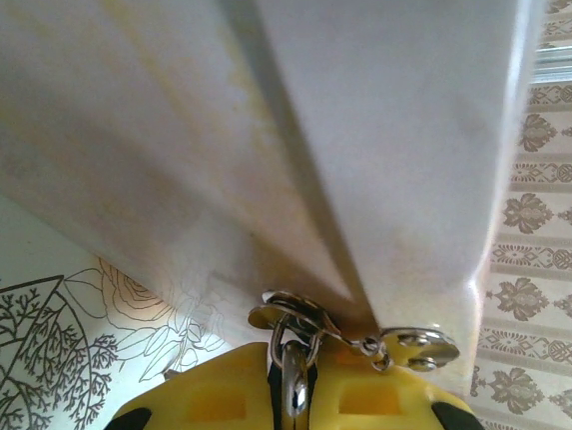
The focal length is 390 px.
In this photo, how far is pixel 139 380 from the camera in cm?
11.1

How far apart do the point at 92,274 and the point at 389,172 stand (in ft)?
0.263

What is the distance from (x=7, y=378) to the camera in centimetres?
7.9

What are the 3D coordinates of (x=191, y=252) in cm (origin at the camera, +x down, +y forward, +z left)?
(0.8, 8.0, 2.0)

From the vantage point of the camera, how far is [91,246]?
3.62 inches

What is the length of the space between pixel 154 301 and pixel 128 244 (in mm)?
34

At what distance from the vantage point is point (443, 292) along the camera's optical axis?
0.060 metres

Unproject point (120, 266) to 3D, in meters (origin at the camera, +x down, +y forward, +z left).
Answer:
(0.013, 0.100, 0.043)

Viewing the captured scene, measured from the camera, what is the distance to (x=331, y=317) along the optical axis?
76 mm

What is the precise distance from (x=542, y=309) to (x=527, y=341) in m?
0.056

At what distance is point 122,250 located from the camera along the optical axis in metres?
0.091

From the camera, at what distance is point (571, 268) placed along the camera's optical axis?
0.604 meters

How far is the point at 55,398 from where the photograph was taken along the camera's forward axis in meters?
0.089

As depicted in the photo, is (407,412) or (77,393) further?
(77,393)

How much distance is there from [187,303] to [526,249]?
0.672m

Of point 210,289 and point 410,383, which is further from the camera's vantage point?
point 210,289

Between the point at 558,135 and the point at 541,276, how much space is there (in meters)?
0.238

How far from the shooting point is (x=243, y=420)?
6.0cm

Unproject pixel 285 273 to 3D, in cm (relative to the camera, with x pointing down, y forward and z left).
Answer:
(1.1, 7.1, 0.0)

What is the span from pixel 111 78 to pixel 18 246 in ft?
0.167

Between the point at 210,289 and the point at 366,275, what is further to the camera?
the point at 210,289
